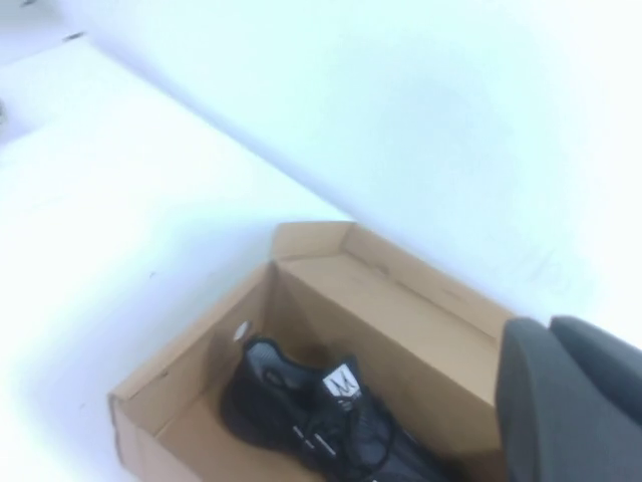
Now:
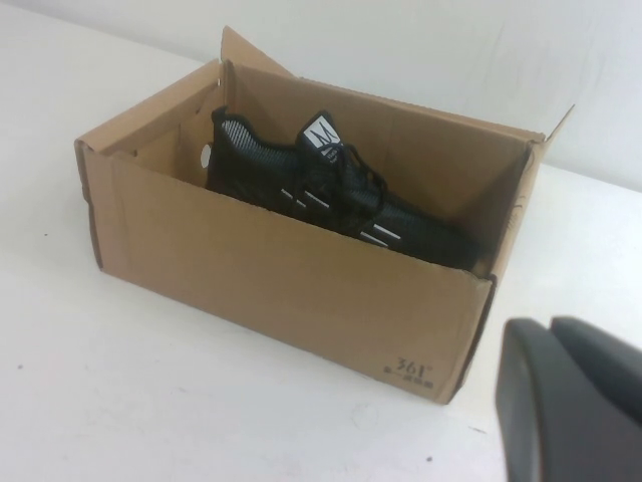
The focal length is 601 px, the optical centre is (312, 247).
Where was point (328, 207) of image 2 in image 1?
[334, 454]
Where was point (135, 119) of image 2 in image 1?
[168, 354]
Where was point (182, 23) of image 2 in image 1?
[257, 134]
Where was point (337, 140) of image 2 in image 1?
[355, 389]
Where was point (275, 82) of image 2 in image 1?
[313, 299]
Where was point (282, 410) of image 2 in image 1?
out of view
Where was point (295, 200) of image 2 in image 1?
[304, 440]
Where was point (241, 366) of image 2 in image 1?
out of view
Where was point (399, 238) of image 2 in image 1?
out of view
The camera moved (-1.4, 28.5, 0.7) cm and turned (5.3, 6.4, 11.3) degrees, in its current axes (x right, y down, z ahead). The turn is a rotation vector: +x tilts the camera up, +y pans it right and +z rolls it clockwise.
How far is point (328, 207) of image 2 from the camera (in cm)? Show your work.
In image 1: (334, 454)
Lens distortion: small
Corrected for the turn = (334, 454) rotated by (-5.3, -6.4, -11.3) degrees = (314, 516)
Disparity in y = 516 - 207 = 309 px
Pixels from centre = 516 - 247 = 269 px
Depth = (focal length * move down - pixels from centre * move ahead) / disparity = (601 * 28.5 - 269 * 0.7) / 309 = (17128.5 - 188.3) / 309 = 16940.2 / 309 = 54.8 cm
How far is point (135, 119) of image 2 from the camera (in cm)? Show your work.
In image 1: (168, 354)
Lens distortion: small
Corrected for the turn = (168, 354) rotated by (-5.3, -6.4, -11.3) degrees = (122, 451)
Disparity in y = 451 - 119 = 332 px
Pixels from centre = 451 - 247 = 204 px
Depth = (focal length * move down - pixels from centre * move ahead) / disparity = (601 * 28.5 - 204 * 0.7) / 332 = (17128.5 - 142.8) / 332 = 16985.7 / 332 = 51.2 cm
